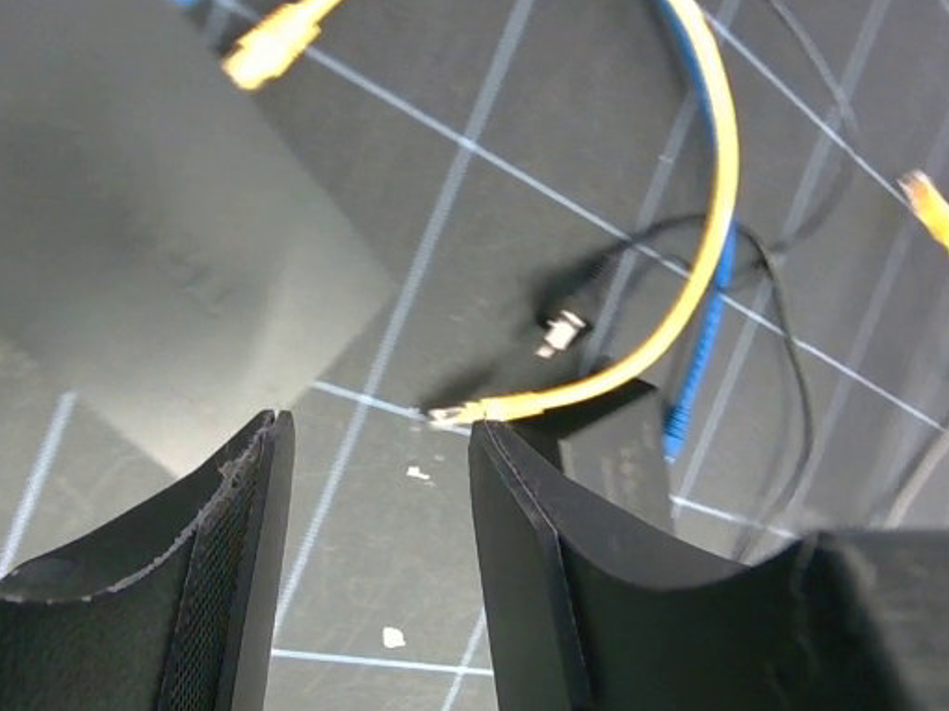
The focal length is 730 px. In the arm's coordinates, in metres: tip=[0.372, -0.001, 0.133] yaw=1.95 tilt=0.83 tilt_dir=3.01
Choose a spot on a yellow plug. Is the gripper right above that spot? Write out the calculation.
Yellow plug: at (268, 51)
Spot straight below the gripper: (240, 353)
Error right in the image ≈ 0.014 m
Error up in the image ≈ 0.094 m
Image right, in the arm's axes = (cos(yaw), sin(yaw)) = (cos(1.95), sin(1.95)) = (-0.370, 0.929)
Image up, in the arm's axes = (-sin(yaw), cos(yaw)) = (-0.929, -0.370)
Move = error right * image right + error up * image up = 0.014 * (-0.370, 0.929) + 0.094 * (-0.929, -0.370) = (-0.093, -0.022) m
Target = tip + move = (0.372, -0.001) + (-0.093, -0.022) = (0.279, -0.023) m
Length of the move = sqrt((-0.093)^2 + (-0.022)^2) = 0.096 m
Lined up (within 0.02 m)? 0.096 >= 0.02, so no
